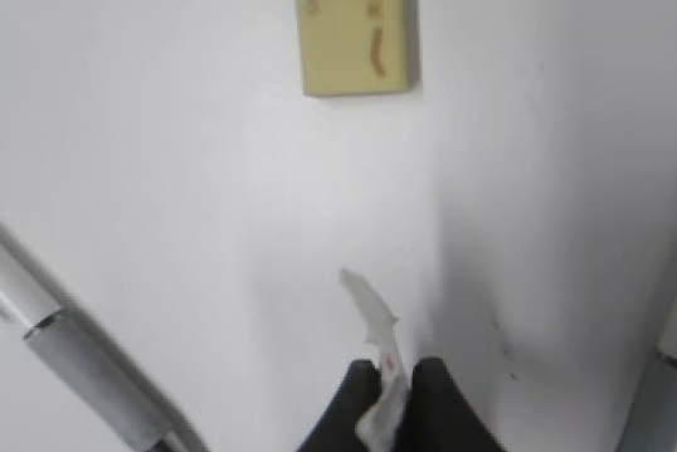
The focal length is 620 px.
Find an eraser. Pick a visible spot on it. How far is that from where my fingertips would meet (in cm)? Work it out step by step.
Where the fingertips would meet: pixel (399, 408), depth: about 12.1 cm
Eraser: pixel (354, 40), depth: about 12.0 cm
Forward = object depth - fingertip depth = 12.0 - 12.1 = -0.1 cm
Right of the fingertips: about -0.9 cm
Down from the fingertips: about -7.2 cm
Total distance = sqrt(forward^2 + right^2 + down^2) = sqrt((-0.1)^2 + (-0.9)^2 + (-7.2)^2) = 7.3 cm
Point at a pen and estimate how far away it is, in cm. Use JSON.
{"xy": [59, 339], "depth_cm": 14.4}
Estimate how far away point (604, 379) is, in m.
0.147
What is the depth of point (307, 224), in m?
0.142
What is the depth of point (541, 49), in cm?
12.9
